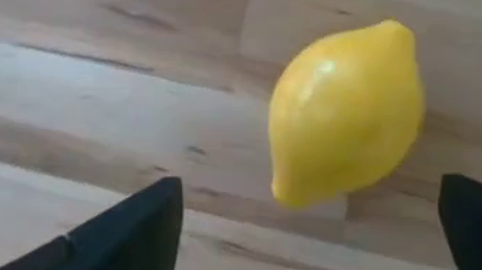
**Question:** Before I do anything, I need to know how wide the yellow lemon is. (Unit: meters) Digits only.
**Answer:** 0.046

